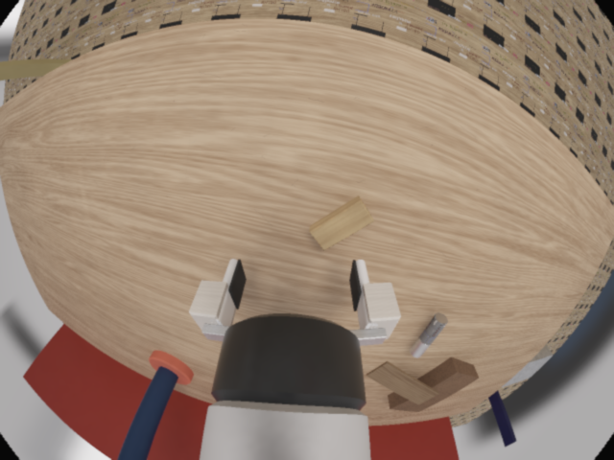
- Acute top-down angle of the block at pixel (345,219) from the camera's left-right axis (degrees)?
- 36 degrees
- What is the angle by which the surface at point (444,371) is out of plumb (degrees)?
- 0 degrees
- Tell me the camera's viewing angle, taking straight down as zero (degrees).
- 26 degrees
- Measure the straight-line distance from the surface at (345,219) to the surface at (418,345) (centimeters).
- 19 centimeters
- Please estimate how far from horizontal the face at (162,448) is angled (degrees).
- 90 degrees
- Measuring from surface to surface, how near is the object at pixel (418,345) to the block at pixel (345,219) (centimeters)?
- 14 centimeters
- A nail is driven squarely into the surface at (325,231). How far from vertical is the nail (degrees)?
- 0 degrees
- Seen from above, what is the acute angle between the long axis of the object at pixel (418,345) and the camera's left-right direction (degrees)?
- 80 degrees
